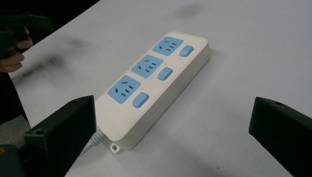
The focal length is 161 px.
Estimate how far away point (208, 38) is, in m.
0.246
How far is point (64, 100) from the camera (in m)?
0.272
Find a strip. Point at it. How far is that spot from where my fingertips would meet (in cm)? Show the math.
Where the fingertips would meet: pixel (168, 97), depth ≈ 11.2 cm
Strip: pixel (155, 86), depth ≈ 18.1 cm
Ahead = object depth − fingertip depth = 18.1 − 11.2 = 6.9 cm
Right of the fingertips ≈ -1.0 cm
Down from the fingertips ≈ -0.8 cm
Total distance = √(ahead² + right² + down²) = √(6.9² + (-1.0)² + (-0.8)²) = 7.0 cm
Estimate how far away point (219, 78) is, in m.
0.194
